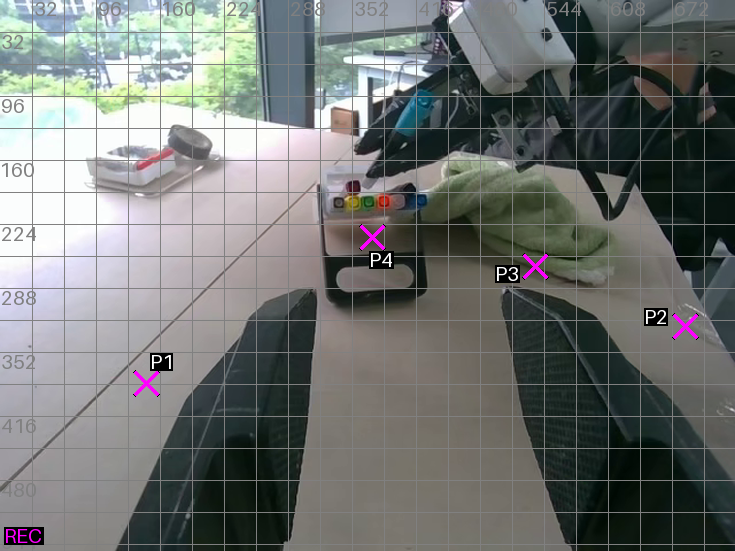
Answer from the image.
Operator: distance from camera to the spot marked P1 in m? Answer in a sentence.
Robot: The camera is 0.262 m from the spot marked P1.
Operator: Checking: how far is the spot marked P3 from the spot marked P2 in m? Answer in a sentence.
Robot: It's about 0.117 m.
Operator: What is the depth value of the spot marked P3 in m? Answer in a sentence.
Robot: It's 0.391 m away.
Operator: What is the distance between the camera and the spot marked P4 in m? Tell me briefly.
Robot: Close to 0.411 m.
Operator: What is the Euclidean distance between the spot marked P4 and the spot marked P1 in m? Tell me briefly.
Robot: Estimated: 0.222 m.
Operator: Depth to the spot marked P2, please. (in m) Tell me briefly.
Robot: Looks like 0.345 m.
